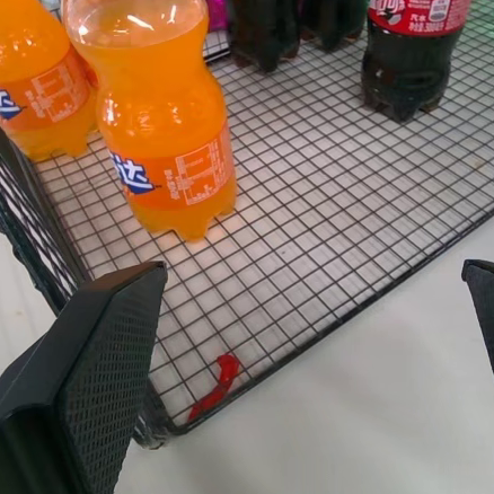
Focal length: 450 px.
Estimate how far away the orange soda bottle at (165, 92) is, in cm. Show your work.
Actual size ~ 5.6 cm
Endpoints: (97, 114), (213, 77)
Apparent size = sqrt((213 - 97)**2 + (114 - 77)**2) = 122 px
Depth = focal length * actual size / apparent size = 450 * 5.6 / 122 = 20.7 cm
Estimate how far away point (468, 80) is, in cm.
35.3
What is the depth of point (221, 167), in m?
0.235
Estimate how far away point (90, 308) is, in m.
0.076
